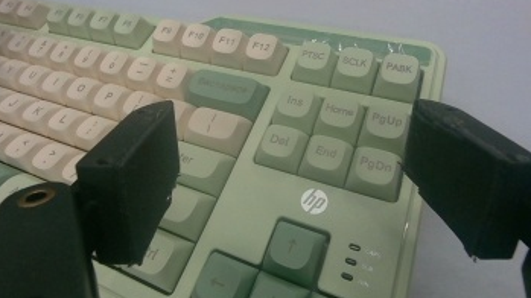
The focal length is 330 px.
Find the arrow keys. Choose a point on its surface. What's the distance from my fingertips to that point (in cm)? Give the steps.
Where the fingertips would meet: pixel (294, 142), depth ≈ 11.2 cm
Arrow keys: pixel (292, 248), depth ≈ 11.0 cm
Ahead = object depth - fingertip depth = 11.0 - 11.2 = -0.2 cm
Right of the fingertips ≈ -0.1 cm
Down from the fingertips ≈ 3.5 cm
Straight-line distance = sqrt(ahead^2 + right^2 + down^2) = sqrt((-0.2)^2 + (-0.1)^2 + 3.5^2) = 3.5 cm
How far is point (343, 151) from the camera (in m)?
0.13
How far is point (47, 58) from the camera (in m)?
0.19
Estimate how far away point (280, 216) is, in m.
0.12
